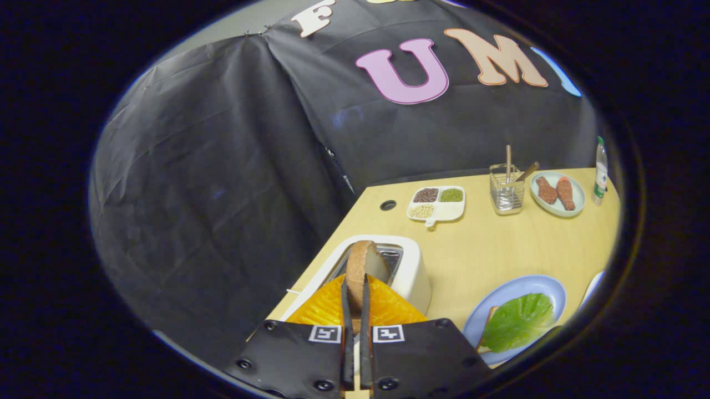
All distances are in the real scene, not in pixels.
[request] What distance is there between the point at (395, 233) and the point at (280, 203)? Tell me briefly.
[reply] That's roughly 16.2 in.
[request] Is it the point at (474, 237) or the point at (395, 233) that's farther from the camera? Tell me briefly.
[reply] Farther: the point at (395, 233)
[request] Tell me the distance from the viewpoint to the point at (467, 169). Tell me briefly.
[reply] Estimated at 25.9 in.
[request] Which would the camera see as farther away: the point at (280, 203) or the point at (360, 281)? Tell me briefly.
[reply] The point at (280, 203), I'd say.
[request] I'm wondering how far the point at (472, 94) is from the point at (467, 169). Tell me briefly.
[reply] I get 14.4 in.
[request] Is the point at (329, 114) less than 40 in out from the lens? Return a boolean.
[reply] true
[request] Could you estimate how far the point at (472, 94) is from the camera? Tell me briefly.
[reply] That's 17.3 in.
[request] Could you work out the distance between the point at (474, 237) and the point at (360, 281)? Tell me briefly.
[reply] Close to 14.2 in.
